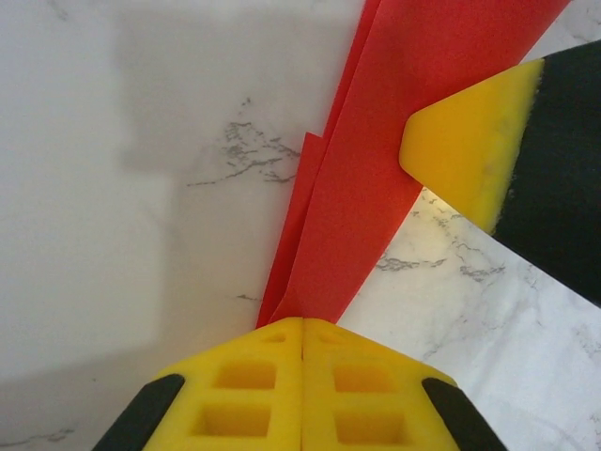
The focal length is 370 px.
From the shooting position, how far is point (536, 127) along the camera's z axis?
0.070m

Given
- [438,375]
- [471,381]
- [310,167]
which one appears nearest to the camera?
[438,375]

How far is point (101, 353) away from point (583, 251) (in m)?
0.094

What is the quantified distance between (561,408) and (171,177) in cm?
24.3

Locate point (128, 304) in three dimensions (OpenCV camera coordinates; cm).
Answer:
(-3.5, 1.6, 7.4)

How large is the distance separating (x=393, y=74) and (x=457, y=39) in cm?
2.5

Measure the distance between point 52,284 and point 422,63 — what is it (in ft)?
0.333

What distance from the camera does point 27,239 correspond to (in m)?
0.063

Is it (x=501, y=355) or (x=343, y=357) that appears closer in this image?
(x=343, y=357)

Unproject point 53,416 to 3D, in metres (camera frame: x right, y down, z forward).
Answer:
(-0.047, 0.037, 0.070)

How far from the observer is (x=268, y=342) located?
0.251 feet

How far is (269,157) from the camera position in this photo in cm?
8.5

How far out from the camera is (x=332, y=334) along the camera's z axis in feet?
0.262

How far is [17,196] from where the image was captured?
6.2 centimetres

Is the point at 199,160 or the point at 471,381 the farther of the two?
the point at 471,381

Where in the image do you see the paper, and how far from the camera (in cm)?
(376, 141), 9.9 cm

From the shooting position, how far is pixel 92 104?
65 millimetres

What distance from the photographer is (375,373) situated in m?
0.069
